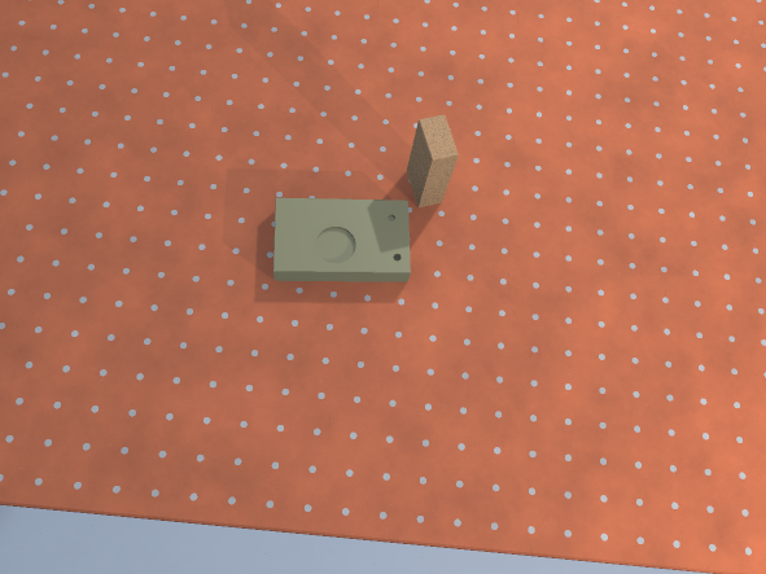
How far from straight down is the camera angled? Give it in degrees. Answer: approx. 20°
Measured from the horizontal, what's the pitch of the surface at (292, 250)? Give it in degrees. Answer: approx. 0°
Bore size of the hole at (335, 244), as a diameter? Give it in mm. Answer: approx. 38 mm
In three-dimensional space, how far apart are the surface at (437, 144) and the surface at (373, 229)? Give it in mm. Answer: approx. 106 mm
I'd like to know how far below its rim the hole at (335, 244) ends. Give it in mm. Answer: approx. 4 mm
